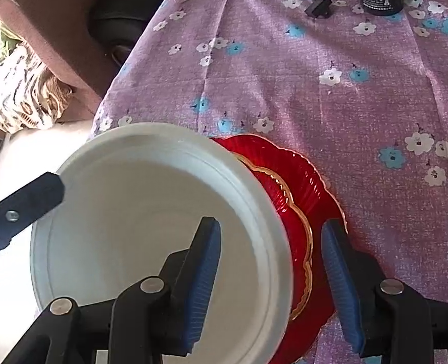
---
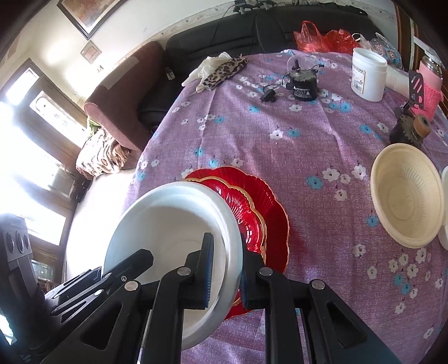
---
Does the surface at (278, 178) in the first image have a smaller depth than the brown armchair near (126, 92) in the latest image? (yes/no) yes
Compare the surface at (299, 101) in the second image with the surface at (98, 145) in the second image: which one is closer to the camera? the surface at (299, 101) in the second image
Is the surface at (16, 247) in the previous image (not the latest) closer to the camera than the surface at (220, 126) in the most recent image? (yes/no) no
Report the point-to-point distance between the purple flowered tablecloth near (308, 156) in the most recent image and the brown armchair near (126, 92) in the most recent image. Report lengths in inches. 53.8 inches
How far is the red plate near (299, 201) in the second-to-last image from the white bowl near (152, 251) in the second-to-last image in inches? 4.3 inches
